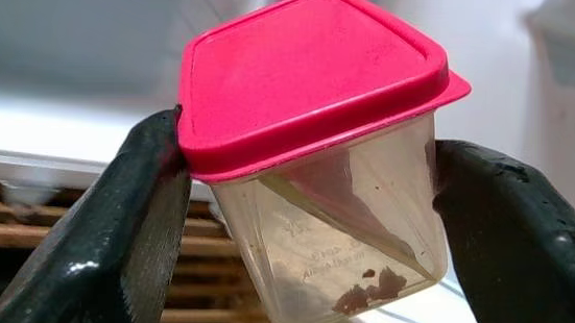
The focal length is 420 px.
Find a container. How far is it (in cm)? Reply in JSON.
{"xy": [310, 95], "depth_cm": 8.8}
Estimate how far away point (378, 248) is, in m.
0.111
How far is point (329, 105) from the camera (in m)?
0.083
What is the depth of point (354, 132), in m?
0.085
